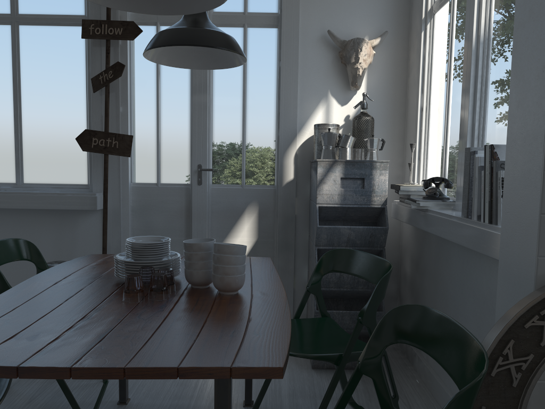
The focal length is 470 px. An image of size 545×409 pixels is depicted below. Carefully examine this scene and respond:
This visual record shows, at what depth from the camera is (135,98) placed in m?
3.95

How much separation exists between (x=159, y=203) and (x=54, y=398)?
1690 millimetres

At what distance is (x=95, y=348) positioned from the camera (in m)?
1.35

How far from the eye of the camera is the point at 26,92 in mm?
3950

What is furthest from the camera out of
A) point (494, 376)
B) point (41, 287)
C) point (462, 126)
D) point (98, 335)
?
point (462, 126)

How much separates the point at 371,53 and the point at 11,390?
3502 mm

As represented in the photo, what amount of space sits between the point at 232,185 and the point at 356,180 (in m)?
1.16

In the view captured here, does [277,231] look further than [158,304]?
Yes

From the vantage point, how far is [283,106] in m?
3.88

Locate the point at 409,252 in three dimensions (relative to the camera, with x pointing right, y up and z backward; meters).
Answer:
(1.09, -0.32, -3.76)

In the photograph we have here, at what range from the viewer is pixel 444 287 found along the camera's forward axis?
117 inches

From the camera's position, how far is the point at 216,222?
13.2 ft

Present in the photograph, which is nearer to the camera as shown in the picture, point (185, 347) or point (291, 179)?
point (185, 347)

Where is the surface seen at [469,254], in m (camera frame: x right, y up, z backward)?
(1.09, -0.23, -2.61)

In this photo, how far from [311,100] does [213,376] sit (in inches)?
119

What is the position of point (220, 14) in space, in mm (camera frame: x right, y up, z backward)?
(-431, 1634, -3878)

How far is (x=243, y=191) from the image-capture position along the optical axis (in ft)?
13.2

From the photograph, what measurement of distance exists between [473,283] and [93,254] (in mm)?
2179

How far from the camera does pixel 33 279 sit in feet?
7.03

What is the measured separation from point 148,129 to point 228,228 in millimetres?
1075

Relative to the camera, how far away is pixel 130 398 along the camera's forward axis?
9.63ft

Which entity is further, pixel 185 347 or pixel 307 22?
pixel 307 22

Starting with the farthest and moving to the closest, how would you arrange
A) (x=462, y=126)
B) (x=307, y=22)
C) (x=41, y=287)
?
(x=307, y=22), (x=462, y=126), (x=41, y=287)
